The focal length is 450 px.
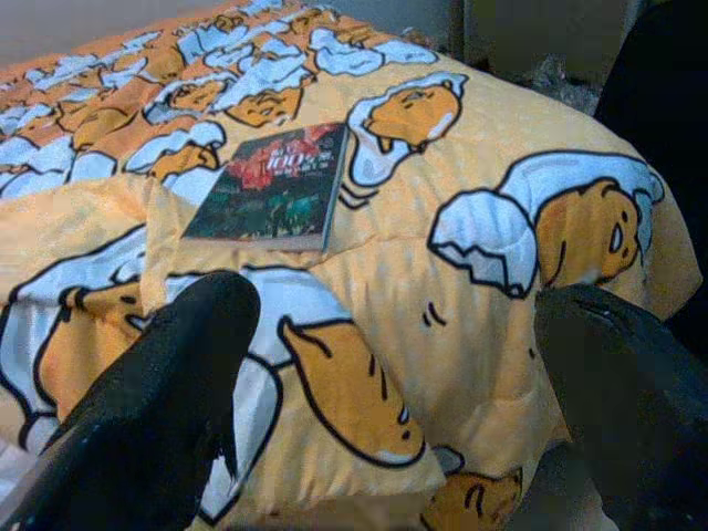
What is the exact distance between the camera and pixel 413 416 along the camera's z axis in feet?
1.329

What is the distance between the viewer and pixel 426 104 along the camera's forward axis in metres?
0.556

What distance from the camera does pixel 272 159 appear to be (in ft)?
1.673

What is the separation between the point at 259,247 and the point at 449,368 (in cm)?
20.1

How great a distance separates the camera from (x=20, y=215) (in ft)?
1.614

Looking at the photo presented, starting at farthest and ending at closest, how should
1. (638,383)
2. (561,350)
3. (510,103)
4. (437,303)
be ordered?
(510,103) > (437,303) > (561,350) > (638,383)

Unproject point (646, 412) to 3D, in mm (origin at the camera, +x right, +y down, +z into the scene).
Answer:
(43, 22, 66)

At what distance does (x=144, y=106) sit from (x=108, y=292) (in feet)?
1.686

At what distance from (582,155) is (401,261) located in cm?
23.3

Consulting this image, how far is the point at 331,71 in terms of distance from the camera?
0.704 m

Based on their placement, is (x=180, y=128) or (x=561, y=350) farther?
(x=180, y=128)

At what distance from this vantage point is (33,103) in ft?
2.941

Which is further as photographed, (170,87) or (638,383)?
(170,87)

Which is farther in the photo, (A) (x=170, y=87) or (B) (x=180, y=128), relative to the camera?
(A) (x=170, y=87)

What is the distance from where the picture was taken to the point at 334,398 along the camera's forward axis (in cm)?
32.5

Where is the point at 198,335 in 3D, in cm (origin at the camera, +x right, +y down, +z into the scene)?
(-2.6, 1.2, 7.3)

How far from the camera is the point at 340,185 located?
448 mm

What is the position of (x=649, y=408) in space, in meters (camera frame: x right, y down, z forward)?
(0.043, 0.021, 0.065)

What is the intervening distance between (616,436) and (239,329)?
0.072 meters

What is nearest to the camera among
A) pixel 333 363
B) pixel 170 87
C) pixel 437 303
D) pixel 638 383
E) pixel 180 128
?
pixel 638 383

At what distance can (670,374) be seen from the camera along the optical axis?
6.4cm

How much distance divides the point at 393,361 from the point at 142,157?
45.5cm

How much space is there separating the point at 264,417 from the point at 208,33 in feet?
3.156
